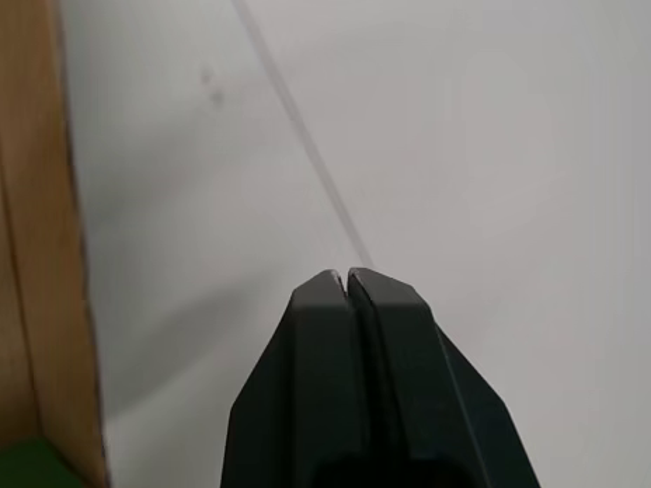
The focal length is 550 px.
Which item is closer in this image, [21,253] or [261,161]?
[21,253]

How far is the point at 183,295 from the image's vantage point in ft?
0.452

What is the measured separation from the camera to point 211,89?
5.97 inches

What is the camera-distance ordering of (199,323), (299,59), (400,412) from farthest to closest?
(299,59) > (199,323) > (400,412)

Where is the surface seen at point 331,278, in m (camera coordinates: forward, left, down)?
(0.089, -0.001, 0.006)

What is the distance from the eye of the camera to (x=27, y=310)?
4.65 inches

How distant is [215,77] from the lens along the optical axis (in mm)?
153

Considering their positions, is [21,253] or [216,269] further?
[216,269]

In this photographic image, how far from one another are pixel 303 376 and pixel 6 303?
84 mm

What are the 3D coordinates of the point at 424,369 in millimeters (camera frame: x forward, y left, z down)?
(67, -12, 15)

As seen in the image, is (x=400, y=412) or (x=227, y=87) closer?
(x=400, y=412)

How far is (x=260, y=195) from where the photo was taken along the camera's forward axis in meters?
0.158

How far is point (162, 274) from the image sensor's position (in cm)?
13.5

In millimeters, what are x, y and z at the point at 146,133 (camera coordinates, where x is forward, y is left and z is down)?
(138, 46, -28)

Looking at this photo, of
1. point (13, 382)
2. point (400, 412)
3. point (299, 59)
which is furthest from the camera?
point (299, 59)

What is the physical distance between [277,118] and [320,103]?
1.9 cm

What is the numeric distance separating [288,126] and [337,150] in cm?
1.9

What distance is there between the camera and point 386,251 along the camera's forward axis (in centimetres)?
18.6

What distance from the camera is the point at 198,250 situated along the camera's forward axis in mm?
143

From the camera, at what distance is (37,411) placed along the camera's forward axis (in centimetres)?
11.7

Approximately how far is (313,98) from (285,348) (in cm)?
11.8
